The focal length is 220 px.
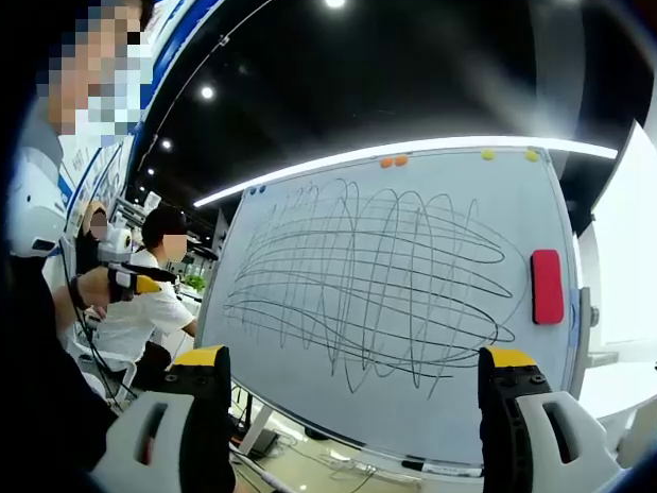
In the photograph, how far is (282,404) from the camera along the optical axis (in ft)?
1.169

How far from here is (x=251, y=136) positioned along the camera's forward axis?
2.598 metres

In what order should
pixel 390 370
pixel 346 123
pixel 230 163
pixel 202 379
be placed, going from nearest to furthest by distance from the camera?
pixel 202 379
pixel 390 370
pixel 346 123
pixel 230 163

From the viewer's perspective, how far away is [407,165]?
45.7cm

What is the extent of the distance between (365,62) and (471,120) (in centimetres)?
115.3

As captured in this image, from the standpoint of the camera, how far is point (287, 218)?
569 millimetres

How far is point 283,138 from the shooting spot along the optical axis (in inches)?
101.21

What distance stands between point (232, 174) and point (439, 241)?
368.0 centimetres

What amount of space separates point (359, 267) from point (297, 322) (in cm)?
16.4

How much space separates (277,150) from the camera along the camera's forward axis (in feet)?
9.058

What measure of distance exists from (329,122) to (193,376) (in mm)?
2600

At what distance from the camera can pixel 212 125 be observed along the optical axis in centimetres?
247.4

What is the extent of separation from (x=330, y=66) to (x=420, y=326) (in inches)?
87.78

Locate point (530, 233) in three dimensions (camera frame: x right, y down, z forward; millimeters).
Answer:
(347, -26, 270)

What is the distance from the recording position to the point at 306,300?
0.436 metres

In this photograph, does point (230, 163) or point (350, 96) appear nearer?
point (350, 96)

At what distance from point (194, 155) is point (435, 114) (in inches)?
138.67

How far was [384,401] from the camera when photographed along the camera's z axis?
28.5cm

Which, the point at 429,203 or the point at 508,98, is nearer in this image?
the point at 429,203

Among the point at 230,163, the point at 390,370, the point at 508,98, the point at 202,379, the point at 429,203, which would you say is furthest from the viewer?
the point at 230,163

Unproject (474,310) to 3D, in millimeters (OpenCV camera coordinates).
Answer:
(223, 99, 280)

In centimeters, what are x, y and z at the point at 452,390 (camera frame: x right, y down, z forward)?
(18.0, 21.6, 24.4)

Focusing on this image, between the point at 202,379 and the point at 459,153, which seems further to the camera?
the point at 459,153
